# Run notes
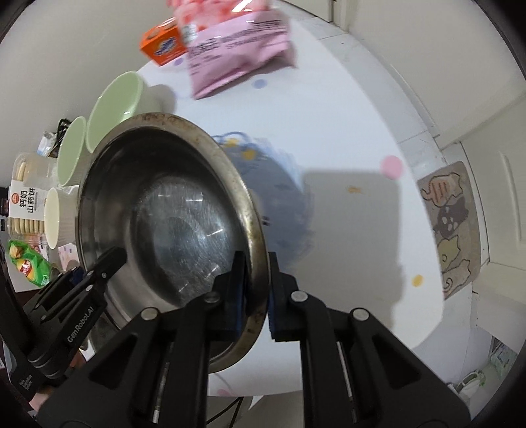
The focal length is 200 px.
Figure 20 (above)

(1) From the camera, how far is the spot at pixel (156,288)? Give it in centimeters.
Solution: Roughly 16.0 cm
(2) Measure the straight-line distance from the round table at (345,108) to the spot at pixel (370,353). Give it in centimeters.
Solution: Roughly 20.4 cm
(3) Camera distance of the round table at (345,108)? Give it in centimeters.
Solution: Roughly 17.4 cm
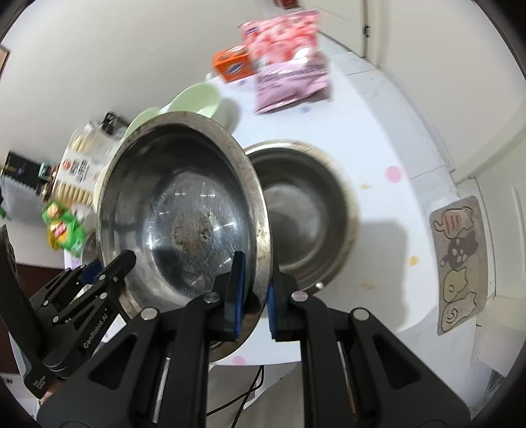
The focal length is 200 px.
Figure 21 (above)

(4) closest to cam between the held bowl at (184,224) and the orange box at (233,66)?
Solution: The held bowl
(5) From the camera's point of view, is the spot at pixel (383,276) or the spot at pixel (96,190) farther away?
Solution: The spot at pixel (96,190)
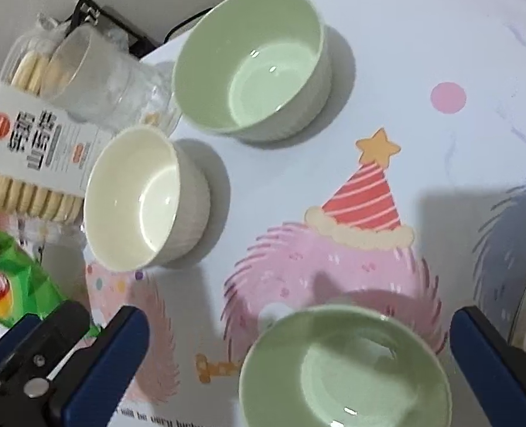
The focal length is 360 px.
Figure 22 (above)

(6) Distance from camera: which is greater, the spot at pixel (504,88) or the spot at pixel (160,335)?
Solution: The spot at pixel (160,335)
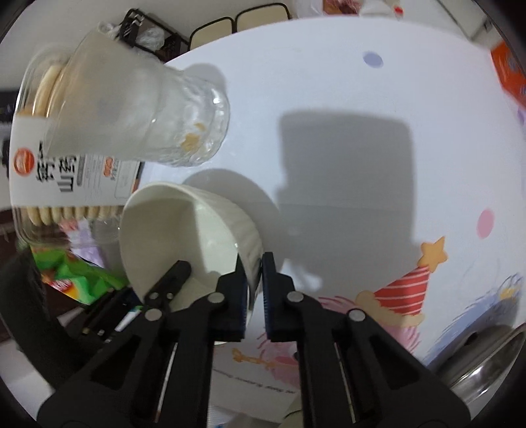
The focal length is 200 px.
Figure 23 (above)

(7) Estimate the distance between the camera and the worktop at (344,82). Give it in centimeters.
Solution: Roughly 11.1 cm
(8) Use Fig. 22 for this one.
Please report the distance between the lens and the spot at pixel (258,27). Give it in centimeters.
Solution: Roughly 26.2 cm
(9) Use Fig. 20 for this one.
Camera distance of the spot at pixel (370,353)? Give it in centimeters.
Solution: Roughly 4.1 cm
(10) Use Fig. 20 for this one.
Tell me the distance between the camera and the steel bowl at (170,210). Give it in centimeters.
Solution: Roughly 15.3 cm
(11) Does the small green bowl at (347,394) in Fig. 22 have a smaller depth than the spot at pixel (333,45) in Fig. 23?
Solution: No
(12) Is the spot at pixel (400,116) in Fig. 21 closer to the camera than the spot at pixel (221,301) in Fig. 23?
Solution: No
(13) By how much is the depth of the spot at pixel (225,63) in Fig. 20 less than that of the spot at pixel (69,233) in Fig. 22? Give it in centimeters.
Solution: 22.3 cm
